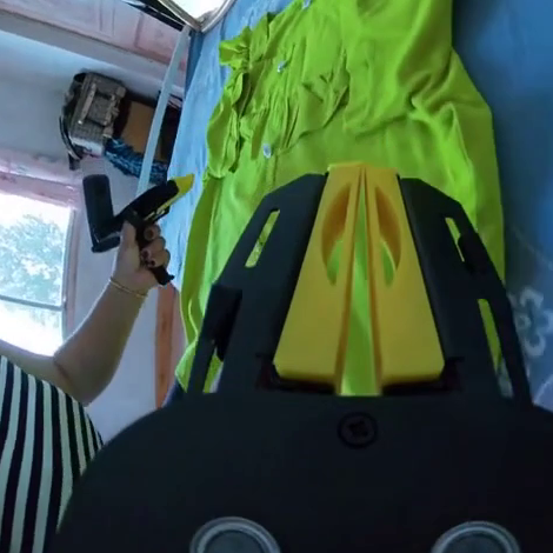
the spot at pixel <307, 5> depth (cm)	39.0
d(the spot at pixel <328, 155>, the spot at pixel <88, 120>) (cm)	252.9
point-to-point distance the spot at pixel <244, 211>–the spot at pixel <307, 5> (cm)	34.1
